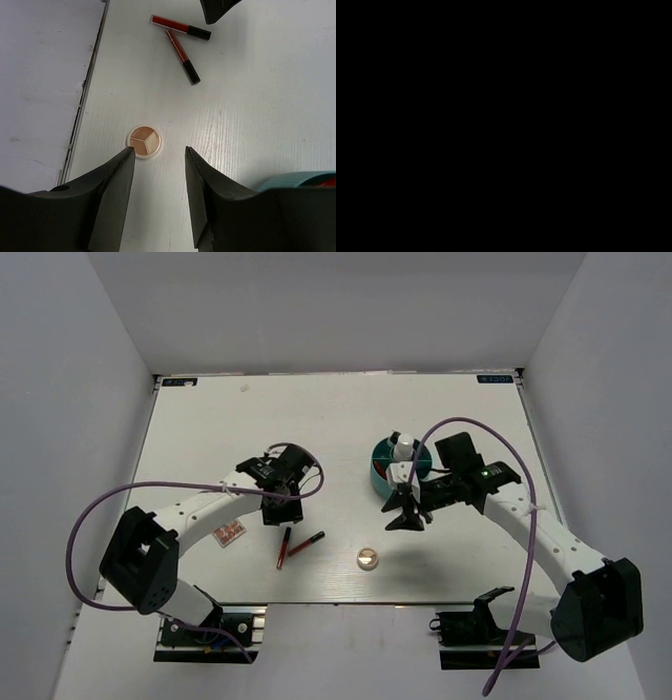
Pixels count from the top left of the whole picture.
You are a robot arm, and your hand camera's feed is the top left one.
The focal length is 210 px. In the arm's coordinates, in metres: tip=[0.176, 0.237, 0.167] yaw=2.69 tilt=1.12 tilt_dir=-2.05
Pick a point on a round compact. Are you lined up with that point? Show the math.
Round compact: pixel (144, 141)
Spot straight below the gripper: (158, 165)
Error right in the picture ≈ -0.019 m
Error up in the picture ≈ 0.033 m
Picture right, in the arm's axes = (cos(yaw), sin(yaw)) = (cos(2.69), sin(2.69)) = (-0.900, 0.436)
Picture up, in the arm's axes = (-sin(yaw), cos(yaw)) = (-0.436, -0.900)
Move = error right × picture right + error up × picture up = -0.019 × (-0.900, 0.436) + 0.033 × (-0.436, -0.900) = (0.003, -0.038) m
Target = tip + move = (0.176, 0.237) + (0.003, -0.038) = (0.179, 0.199) m
Length of the move = √(0.003² + (-0.038)²) = 0.038 m
Lined up (within 0.02 m)? 0.038 ≥ 0.02, so no
